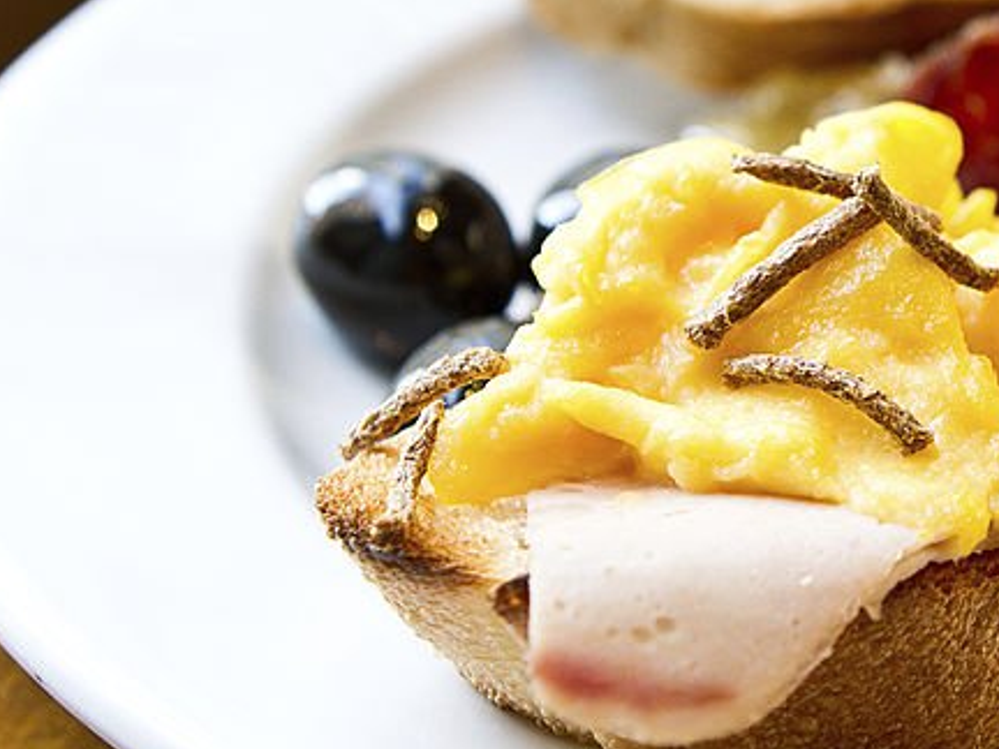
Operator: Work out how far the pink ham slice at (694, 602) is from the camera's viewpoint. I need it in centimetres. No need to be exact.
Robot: 28 cm
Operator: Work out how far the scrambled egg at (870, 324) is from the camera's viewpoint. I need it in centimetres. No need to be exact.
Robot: 30 cm
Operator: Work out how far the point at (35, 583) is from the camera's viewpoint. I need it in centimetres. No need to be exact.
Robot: 31 cm
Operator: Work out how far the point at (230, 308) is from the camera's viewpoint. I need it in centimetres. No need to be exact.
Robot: 36 cm
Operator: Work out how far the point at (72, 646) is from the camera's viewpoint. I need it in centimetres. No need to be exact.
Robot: 30 cm
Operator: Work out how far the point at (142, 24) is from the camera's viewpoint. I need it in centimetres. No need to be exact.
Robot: 40 cm
